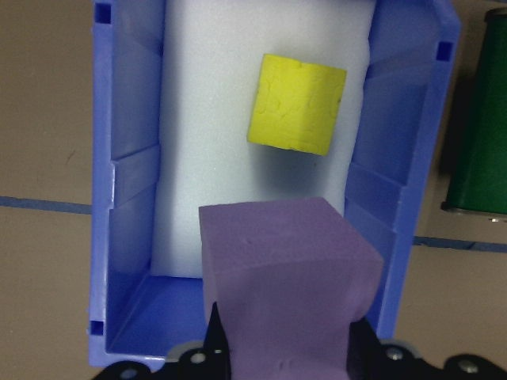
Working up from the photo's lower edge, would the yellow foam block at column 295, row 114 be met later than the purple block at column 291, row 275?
yes
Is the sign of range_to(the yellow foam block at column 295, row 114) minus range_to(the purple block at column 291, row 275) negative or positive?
positive
